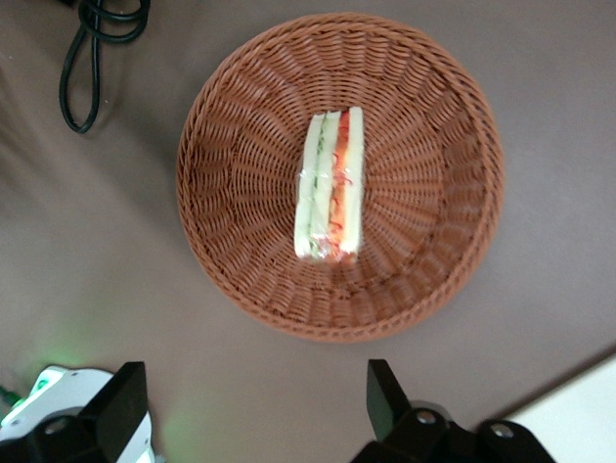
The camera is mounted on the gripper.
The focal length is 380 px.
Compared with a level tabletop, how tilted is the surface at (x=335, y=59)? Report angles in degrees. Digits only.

58

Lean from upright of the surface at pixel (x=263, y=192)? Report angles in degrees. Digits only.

89

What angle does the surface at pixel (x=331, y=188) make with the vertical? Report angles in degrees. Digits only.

48

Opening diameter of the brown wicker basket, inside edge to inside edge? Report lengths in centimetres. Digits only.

27.2

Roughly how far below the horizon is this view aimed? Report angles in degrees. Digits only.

76

